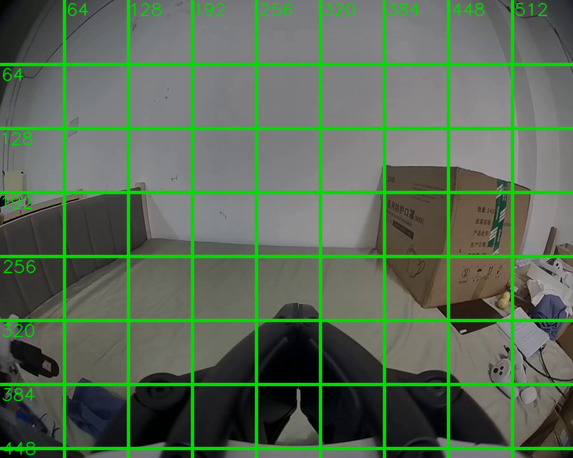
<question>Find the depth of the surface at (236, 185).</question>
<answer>About 110.3 cm</answer>
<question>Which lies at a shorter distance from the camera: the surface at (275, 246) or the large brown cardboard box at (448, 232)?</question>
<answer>The large brown cardboard box at (448, 232)</answer>
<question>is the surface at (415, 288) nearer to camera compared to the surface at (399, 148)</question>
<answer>Yes</answer>
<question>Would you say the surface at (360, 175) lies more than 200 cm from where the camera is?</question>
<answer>No</answer>
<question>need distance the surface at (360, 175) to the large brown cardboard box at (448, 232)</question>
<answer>About 64.5 cm</answer>
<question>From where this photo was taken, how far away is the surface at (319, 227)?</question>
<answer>About 114.3 cm</answer>
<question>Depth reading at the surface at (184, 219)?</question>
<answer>About 117.9 cm</answer>
